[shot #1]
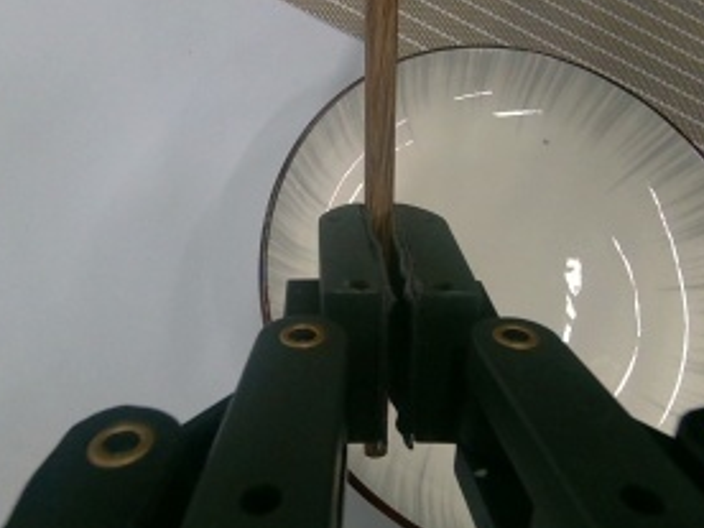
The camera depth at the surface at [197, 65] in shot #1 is 23.3 cm.
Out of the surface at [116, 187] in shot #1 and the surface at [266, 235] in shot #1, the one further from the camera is the surface at [116, 187] in shot #1.
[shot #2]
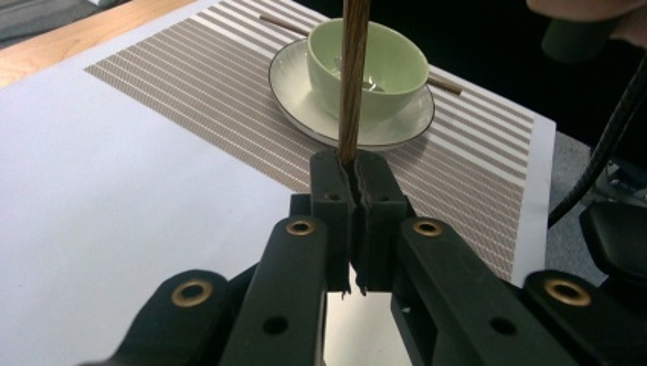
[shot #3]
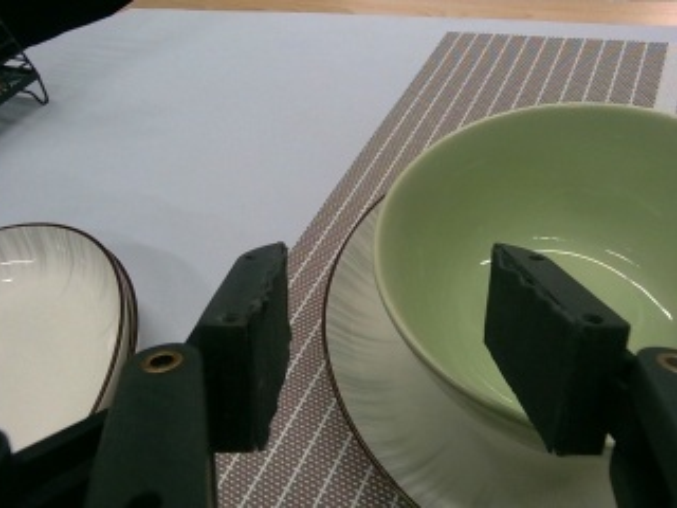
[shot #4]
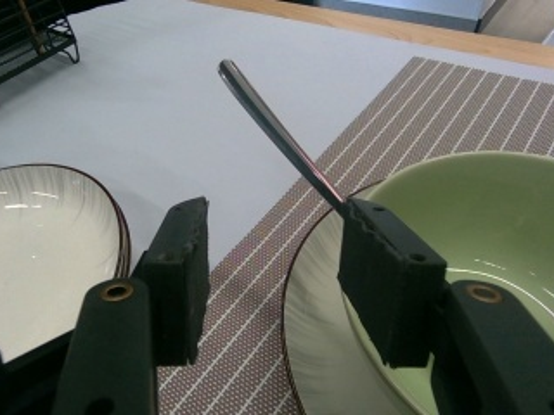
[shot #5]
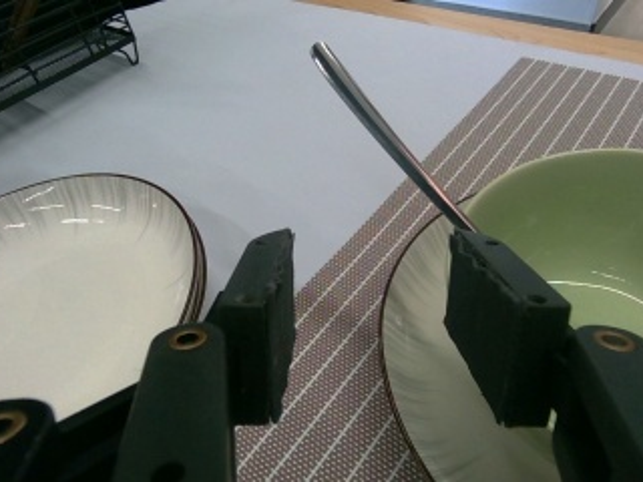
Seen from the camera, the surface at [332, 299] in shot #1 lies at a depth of 8.3 cm.
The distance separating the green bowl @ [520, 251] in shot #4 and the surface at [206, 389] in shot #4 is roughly 16.1 cm.
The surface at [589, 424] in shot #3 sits 6.9 cm from the camera.
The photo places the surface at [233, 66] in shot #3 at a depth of 40.1 cm.
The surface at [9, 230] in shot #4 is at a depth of 23.8 cm.
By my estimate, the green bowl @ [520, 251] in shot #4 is 18.2 cm from the camera.
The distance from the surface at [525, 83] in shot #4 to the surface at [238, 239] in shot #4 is 26.5 cm.
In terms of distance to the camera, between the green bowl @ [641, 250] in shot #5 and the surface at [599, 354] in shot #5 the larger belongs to the green bowl @ [641, 250] in shot #5.
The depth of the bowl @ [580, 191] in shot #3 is 17.6 cm.
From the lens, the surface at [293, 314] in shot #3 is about 22.2 cm away.
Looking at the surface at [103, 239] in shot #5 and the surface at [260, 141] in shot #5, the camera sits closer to the surface at [103, 239] in shot #5.
